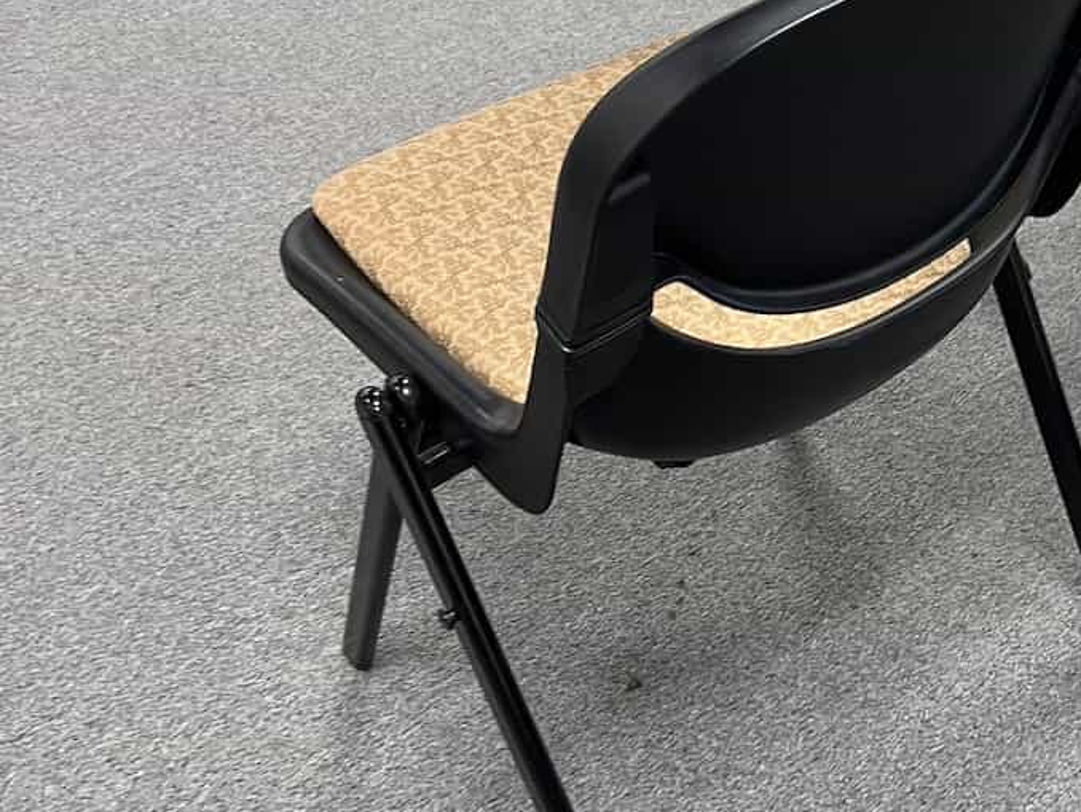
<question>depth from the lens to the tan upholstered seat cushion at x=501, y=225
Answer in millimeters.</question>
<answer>around 1603 mm</answer>
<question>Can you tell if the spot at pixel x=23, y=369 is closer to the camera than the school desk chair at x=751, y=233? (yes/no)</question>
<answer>no</answer>
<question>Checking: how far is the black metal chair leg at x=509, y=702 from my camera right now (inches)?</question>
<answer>around 61.4 in</answer>
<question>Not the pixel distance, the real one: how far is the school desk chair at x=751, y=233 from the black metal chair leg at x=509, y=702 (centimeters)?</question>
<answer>around 39.4 cm</answer>
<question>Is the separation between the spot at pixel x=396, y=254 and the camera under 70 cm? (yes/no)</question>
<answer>no</answer>
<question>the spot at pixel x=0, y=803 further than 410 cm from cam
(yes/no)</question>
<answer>no</answer>
